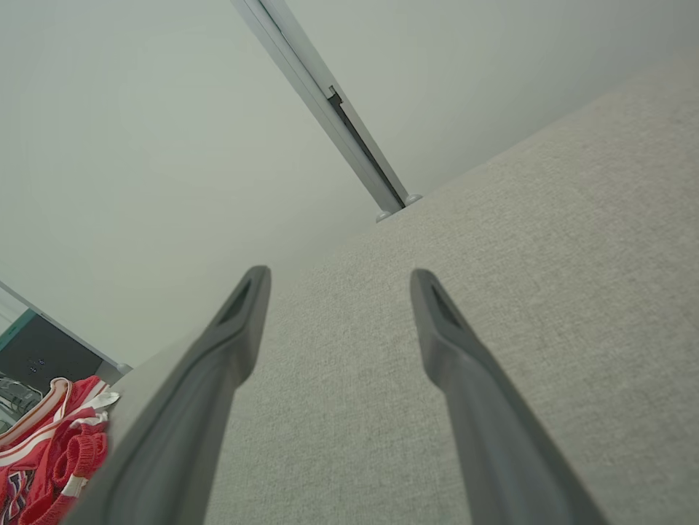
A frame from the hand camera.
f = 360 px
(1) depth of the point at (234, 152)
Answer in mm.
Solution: 681 mm.
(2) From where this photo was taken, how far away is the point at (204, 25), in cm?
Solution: 56.3 cm.
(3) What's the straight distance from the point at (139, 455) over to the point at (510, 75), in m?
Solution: 0.688 m.
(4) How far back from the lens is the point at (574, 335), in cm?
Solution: 19.1 cm.
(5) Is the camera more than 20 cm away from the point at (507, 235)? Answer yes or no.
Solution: Yes.
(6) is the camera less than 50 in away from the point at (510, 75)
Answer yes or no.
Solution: Yes.
